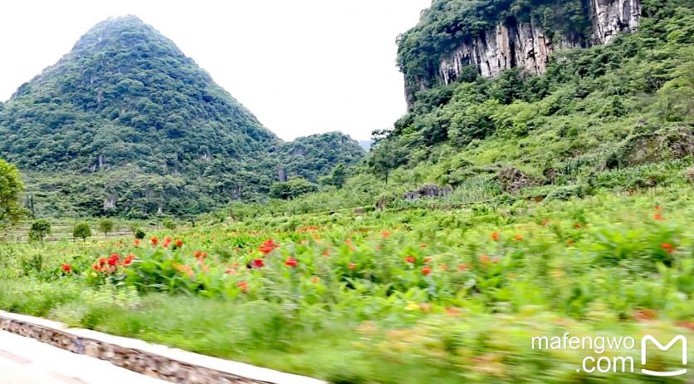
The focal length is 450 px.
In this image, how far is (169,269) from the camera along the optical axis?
498 centimetres

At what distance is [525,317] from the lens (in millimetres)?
2482

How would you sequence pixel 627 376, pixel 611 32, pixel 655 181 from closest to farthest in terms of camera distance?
1. pixel 627 376
2. pixel 655 181
3. pixel 611 32

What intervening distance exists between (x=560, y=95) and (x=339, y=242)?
190 ft

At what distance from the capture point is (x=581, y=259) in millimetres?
3682

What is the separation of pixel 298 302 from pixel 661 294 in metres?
2.44

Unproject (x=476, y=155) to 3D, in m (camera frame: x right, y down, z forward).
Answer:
(14.76, -4.20, 50.78)

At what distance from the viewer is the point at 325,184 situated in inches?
3145

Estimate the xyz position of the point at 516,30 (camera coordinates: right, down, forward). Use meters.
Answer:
(27.56, -26.21, 72.56)

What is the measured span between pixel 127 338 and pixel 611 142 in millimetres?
39570

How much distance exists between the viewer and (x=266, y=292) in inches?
155

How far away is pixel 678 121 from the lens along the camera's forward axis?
32406 mm

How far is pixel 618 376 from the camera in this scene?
1909 millimetres

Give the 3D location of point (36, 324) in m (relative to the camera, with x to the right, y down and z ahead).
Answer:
(-3.10, 1.32, 4.46)

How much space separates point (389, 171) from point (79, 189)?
5262 centimetres

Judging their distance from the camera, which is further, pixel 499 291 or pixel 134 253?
pixel 134 253

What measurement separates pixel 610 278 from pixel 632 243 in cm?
81

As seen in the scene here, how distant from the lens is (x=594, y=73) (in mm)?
56969

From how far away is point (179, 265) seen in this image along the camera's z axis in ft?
16.3

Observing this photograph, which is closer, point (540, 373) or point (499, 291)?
point (540, 373)

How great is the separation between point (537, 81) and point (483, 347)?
7014 centimetres

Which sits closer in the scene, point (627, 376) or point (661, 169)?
point (627, 376)

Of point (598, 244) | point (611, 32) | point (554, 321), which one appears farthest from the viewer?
point (611, 32)
